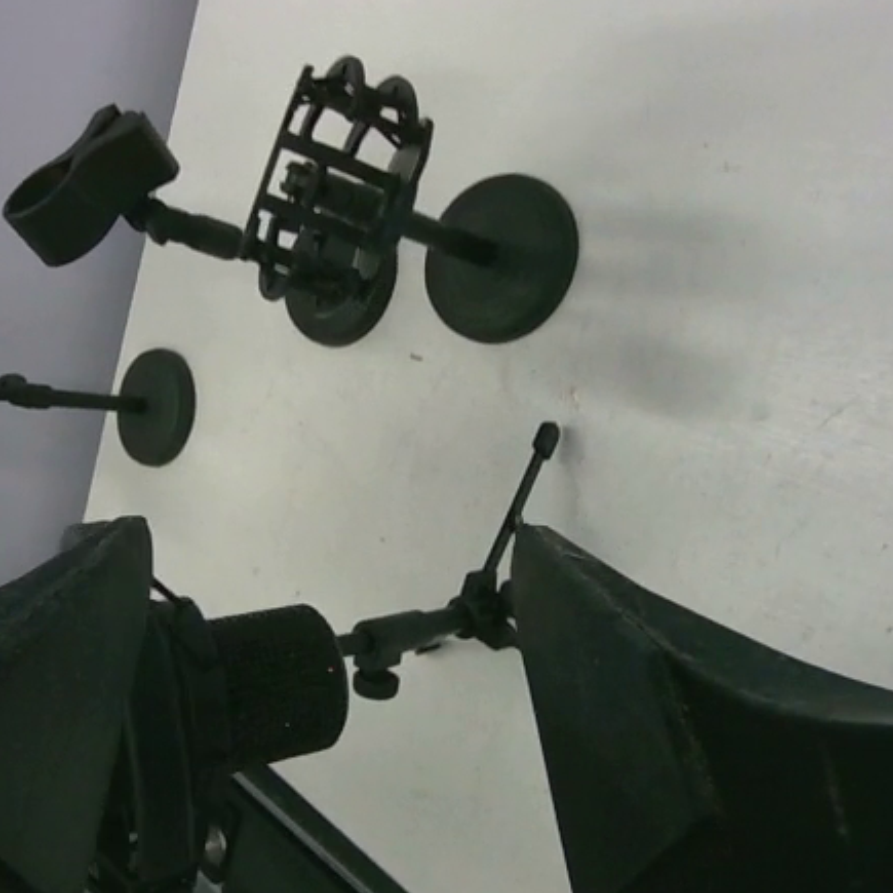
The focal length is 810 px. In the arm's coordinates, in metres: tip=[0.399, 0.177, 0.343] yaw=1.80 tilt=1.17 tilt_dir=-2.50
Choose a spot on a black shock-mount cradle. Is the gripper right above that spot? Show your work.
Black shock-mount cradle: at (331, 218)
Going straight down, the gripper lands at: (812, 542)
Gap right in the picture ≈ -0.123 m
Gap up in the picture ≈ 0.136 m
Picture right, in the arm's axes = (cos(yaw), sin(yaw)) = (cos(1.80), sin(1.80)) = (-0.227, 0.974)
Picture up, in the arm's axes = (-sin(yaw), cos(yaw)) = (-0.974, -0.227)
Move = gap right * picture right + gap up * picture up = -0.123 * (-0.227, 0.974) + 0.136 * (-0.974, -0.227) = (-0.105, -0.151) m
New position = tip + move = (0.399, 0.177) + (-0.105, -0.151) = (0.294, 0.026) m
Distance to move = sqrt((-0.105)^2 + (-0.151)^2) = 0.184 m
Lined up (within 0.02 m)? 0.184 >= 0.02, so no
